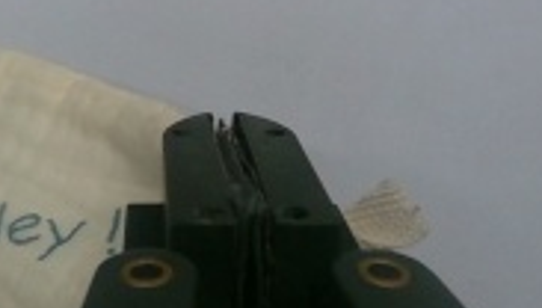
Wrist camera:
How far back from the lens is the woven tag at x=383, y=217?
Maybe 164 millimeters.
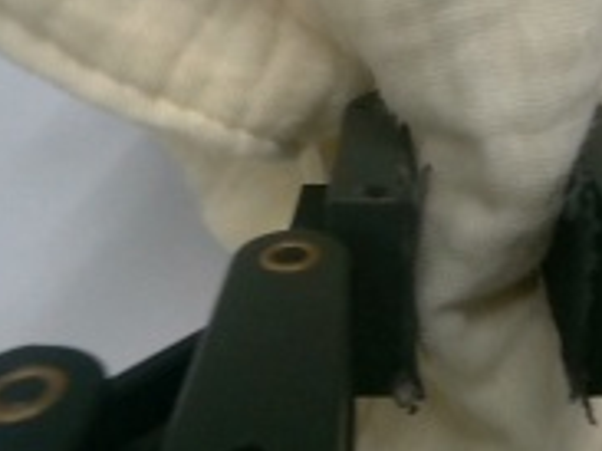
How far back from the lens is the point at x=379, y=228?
Maybe 79 millimeters.
